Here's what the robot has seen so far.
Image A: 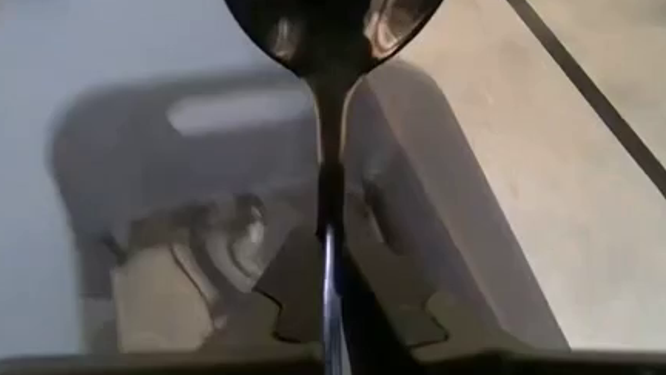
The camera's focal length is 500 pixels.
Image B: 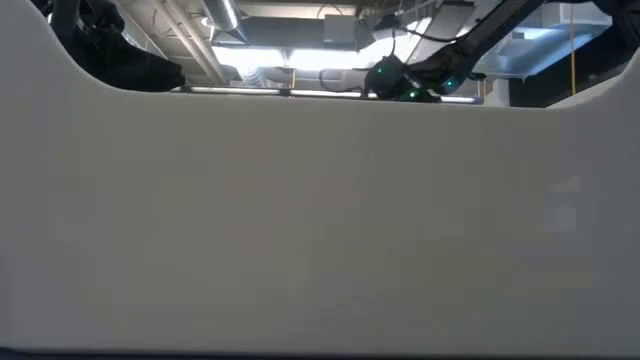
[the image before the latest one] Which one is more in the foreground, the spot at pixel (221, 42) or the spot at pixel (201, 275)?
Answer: The spot at pixel (201, 275).
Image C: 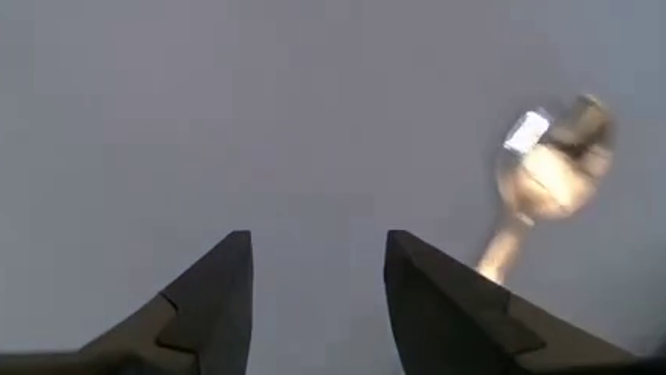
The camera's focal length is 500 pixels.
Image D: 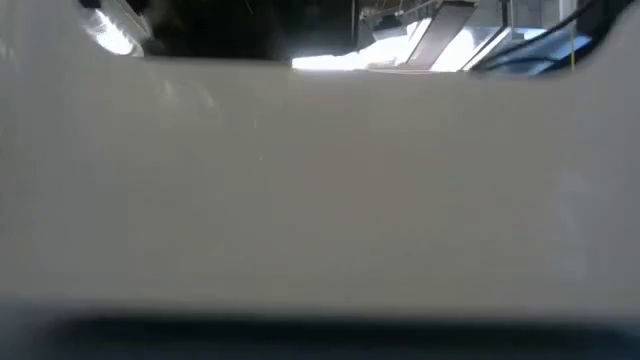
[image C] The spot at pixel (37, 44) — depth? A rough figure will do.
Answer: 0.17 m.
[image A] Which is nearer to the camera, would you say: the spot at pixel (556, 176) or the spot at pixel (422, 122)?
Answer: The spot at pixel (422, 122).
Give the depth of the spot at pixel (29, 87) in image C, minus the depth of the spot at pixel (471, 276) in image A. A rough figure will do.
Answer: -0.04 m.
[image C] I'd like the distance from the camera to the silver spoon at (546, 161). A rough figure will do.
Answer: 0.18 m.
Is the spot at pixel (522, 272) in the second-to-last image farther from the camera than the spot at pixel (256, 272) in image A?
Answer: No.
